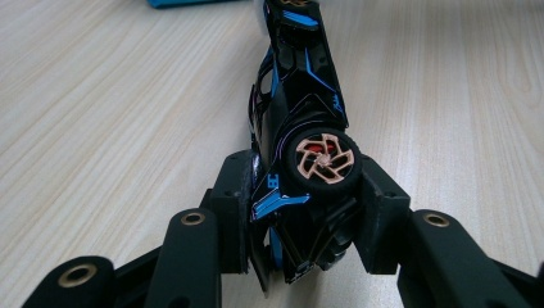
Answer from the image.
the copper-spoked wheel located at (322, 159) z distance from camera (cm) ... 7.0
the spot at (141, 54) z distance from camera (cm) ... 21.6
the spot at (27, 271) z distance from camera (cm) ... 12.9
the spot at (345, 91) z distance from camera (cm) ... 18.6
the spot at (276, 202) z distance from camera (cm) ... 7.1
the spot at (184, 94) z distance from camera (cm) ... 19.0
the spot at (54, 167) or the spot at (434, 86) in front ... spot at (54, 167)
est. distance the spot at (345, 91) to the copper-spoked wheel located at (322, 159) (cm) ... 13.0
